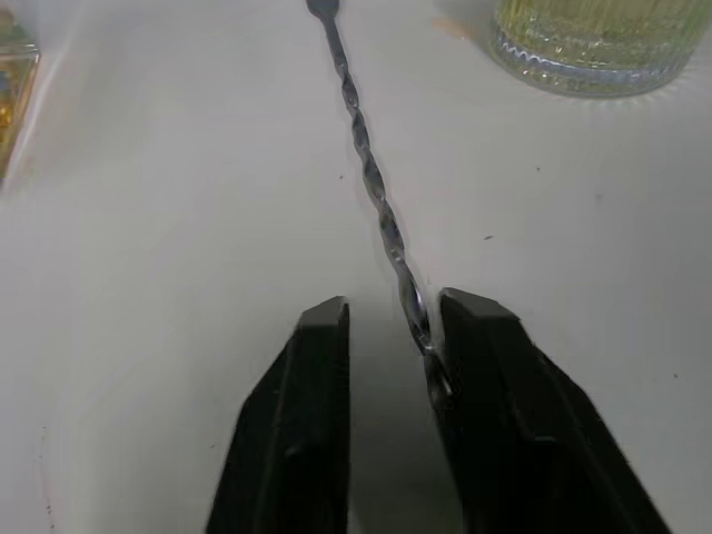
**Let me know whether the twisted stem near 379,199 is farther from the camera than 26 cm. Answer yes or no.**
no

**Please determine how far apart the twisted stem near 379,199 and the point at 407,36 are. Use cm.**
8.7

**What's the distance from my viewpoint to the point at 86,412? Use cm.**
9.5

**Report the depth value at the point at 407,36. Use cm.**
17.1

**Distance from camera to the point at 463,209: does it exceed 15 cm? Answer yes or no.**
no

